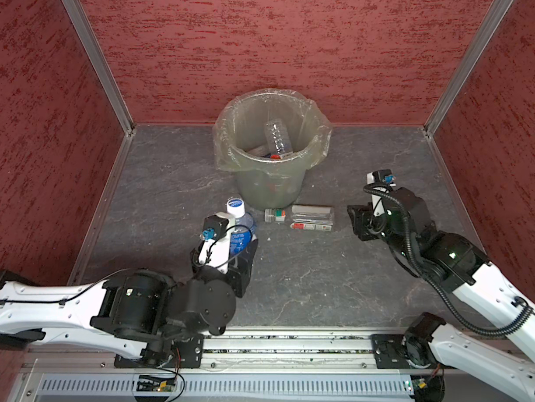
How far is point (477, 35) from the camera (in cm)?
95.6
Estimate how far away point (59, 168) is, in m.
0.867
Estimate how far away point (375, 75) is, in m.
1.081
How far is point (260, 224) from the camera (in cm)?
97.2
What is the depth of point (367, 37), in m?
0.970
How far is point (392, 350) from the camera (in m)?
0.754
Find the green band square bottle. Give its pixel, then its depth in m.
(302, 217), 0.990 m
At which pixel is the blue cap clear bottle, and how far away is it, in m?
(277, 140), 0.950 m
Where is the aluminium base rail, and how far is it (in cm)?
(258, 354), 76.9 cm
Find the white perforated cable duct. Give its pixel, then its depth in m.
(195, 389), 0.720 m
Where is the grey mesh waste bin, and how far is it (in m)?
(290, 135), 0.982 m
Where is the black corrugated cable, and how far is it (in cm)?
(527, 309), 41.7 cm
